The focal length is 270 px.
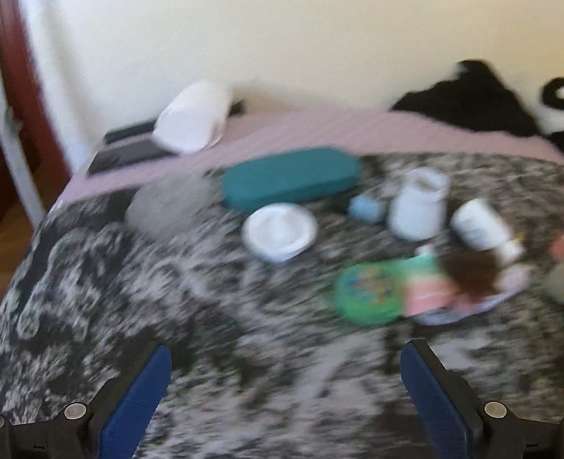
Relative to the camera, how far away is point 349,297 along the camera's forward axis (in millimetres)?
229

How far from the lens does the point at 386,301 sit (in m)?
0.220

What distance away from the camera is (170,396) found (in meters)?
0.186

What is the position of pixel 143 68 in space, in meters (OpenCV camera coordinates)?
(-0.314, -0.376, 0.480)

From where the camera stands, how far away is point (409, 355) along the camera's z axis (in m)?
0.090

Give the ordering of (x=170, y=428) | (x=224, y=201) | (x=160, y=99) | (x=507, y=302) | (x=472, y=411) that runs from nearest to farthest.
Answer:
(x=472, y=411) < (x=170, y=428) < (x=507, y=302) < (x=224, y=201) < (x=160, y=99)

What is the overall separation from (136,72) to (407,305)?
0.680 metres

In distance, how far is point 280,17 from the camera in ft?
1.457

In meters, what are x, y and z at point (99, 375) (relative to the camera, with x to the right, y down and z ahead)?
(-0.180, 0.138, 0.192)

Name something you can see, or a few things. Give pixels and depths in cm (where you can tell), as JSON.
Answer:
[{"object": "white cylindrical bottle", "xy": [482, 224]}, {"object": "pink-and-green packet", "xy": [426, 289]}, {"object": "round green tin", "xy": [368, 292], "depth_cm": 22.8}, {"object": "squat white jar", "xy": [418, 209]}, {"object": "long teal hard case", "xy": [290, 179]}, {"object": "round white lid", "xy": [280, 232]}]

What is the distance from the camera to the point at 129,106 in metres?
0.534

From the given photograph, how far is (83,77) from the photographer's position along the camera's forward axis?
453mm

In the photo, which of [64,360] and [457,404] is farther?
[64,360]

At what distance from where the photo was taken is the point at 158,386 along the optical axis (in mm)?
85

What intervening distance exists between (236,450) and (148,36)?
2.336 ft

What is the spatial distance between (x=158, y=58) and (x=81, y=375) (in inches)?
23.94

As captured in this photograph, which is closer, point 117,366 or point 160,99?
point 117,366

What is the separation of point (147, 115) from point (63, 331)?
52.3 cm
